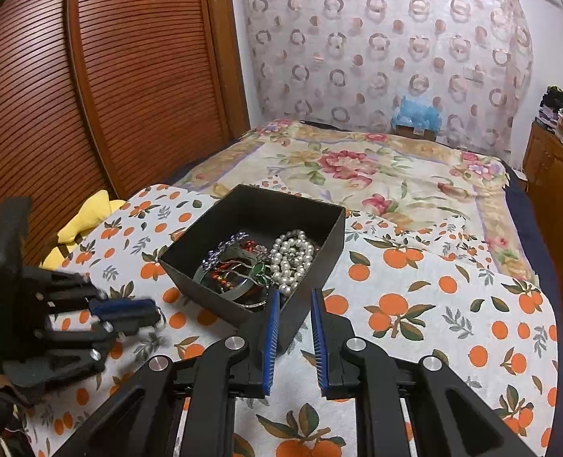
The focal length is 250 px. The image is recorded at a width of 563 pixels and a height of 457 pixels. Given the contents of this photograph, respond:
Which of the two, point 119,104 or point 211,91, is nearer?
point 119,104

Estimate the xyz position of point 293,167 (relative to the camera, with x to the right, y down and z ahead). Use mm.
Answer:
(51, -259, 1030)

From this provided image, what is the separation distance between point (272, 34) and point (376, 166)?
5.254ft

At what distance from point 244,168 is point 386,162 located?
2.011 feet

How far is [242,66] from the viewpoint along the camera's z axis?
188.7 centimetres

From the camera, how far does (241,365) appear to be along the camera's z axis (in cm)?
7.1

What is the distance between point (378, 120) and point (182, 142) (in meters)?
1.497

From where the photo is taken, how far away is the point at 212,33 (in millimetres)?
947

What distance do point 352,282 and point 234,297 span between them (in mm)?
111

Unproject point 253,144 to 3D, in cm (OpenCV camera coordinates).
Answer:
(-14.4, -42.1, 119.0)

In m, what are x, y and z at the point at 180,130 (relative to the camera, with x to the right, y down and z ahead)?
(-0.475, -0.458, 1.032)

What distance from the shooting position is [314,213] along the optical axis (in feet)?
0.794

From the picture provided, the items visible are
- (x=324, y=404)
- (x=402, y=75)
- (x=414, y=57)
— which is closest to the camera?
(x=324, y=404)

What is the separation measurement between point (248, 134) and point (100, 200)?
0.937 metres

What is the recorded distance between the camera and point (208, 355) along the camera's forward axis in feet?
0.232

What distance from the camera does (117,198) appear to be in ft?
2.722

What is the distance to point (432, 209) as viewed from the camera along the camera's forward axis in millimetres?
708

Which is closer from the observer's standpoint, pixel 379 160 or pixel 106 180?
pixel 106 180

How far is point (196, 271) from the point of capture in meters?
0.250

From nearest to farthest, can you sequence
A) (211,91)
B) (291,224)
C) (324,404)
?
(324,404) → (291,224) → (211,91)

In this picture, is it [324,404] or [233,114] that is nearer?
[324,404]

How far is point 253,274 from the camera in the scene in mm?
222

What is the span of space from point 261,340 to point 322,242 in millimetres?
181
